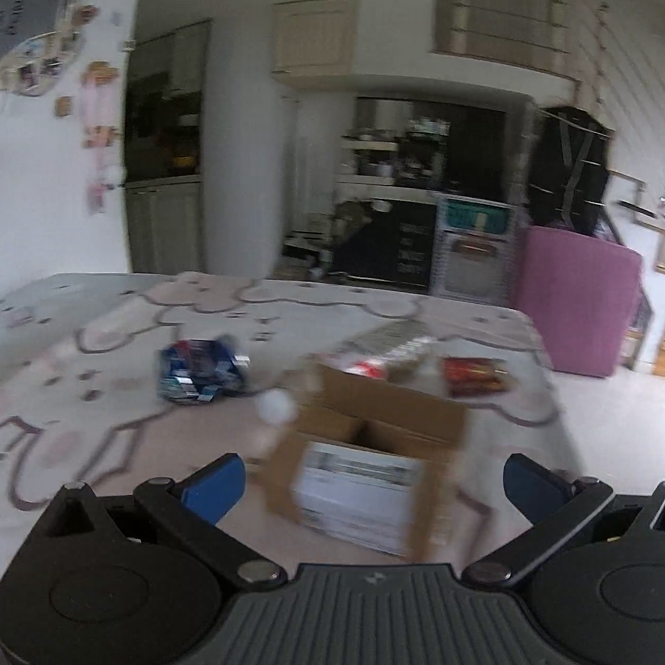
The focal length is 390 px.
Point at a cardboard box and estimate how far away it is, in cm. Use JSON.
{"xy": [362, 467], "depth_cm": 24.9}
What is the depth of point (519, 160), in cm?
174.3
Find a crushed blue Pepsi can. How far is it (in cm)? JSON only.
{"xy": [198, 372], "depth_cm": 39.7}
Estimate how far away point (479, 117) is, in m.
1.996
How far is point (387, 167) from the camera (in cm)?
200.6
